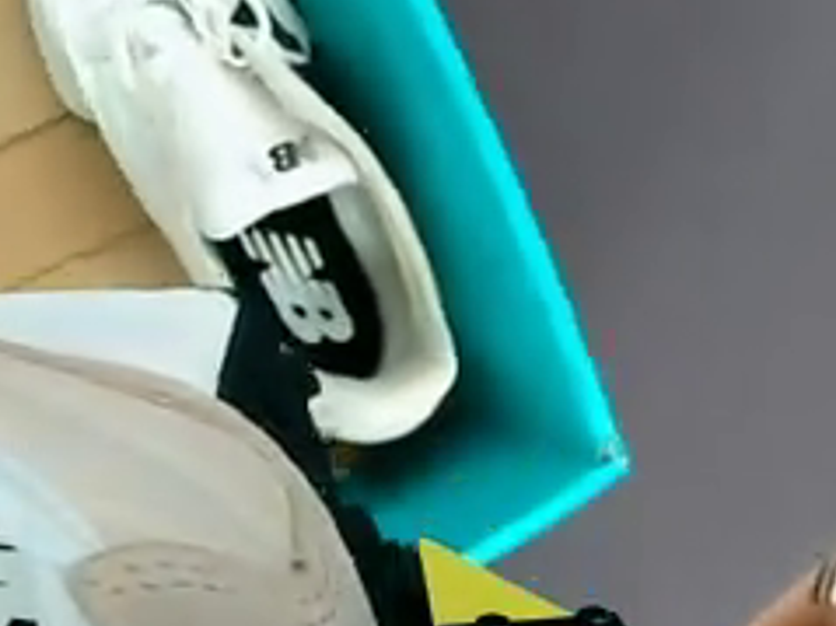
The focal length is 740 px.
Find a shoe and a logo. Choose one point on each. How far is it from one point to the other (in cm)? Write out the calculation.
Shoe: at (173, 36), depth ≈ 25.4 cm
Logo: at (313, 313), depth ≈ 30.0 cm
Gap in the image plane ≈ 11.3 cm
Depth gap = 30.0 - 25.4 = 4.6 cm
Straight-line distance = sqrt(gap in the image plane^2 + depth gap^2) = sqrt(11.3^2 + 4.6^2) = 12.2 cm
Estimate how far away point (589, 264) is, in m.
0.383
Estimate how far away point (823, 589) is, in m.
1.272
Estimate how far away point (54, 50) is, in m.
0.288
